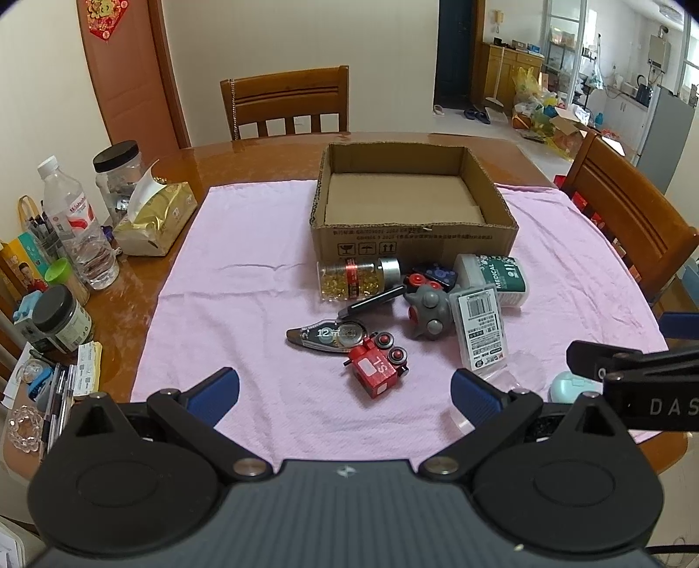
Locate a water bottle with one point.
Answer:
[78, 227]

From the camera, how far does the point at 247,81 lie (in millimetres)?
783

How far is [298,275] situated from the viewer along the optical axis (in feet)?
1.335

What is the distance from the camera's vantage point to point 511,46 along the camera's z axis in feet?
8.483

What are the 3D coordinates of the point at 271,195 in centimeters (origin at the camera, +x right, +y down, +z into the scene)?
(-12.7, -16.8, 53.3)

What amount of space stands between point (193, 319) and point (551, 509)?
1.290ft

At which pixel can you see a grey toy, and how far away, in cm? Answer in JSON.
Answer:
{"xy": [428, 313], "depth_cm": 32.2}

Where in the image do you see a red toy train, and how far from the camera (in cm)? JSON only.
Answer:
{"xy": [377, 365], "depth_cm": 29.5}

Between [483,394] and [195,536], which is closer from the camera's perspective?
[195,536]

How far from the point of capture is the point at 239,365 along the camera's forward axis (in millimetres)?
325

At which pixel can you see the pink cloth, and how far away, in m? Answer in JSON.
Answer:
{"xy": [245, 306], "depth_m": 0.376}

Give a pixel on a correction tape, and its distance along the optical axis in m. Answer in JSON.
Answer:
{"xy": [328, 334], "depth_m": 0.339}

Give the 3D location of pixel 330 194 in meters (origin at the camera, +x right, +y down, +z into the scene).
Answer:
(-0.024, -0.156, 0.502)

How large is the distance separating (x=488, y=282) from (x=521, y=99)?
3.814 m

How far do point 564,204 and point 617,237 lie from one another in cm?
15.6

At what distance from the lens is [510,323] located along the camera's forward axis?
1.151 feet

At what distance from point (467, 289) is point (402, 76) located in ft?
6.703

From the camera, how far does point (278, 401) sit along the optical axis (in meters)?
0.299

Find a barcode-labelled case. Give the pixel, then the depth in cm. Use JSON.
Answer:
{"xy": [480, 329], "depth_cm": 30.8}

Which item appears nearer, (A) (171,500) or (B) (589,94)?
(A) (171,500)

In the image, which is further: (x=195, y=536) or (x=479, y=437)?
(x=479, y=437)

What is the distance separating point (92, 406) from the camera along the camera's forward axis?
0.067m

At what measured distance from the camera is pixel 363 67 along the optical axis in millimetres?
1720
